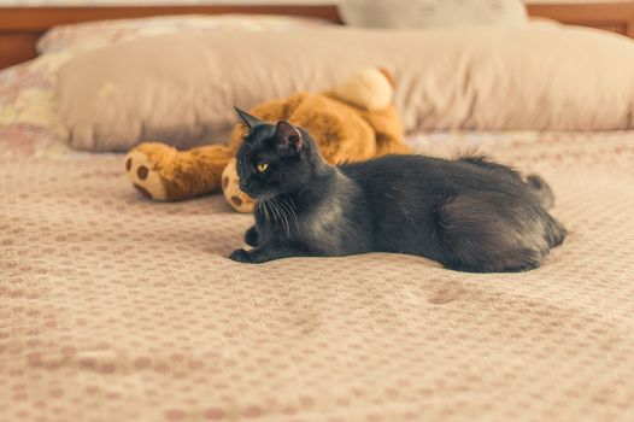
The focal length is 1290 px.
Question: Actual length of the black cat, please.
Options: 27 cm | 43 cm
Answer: 43 cm

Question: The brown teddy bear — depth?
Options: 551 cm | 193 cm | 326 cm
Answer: 193 cm

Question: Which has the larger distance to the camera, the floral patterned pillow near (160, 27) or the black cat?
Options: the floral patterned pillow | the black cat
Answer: the floral patterned pillow

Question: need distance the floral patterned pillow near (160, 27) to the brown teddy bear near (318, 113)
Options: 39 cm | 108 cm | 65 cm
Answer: 65 cm

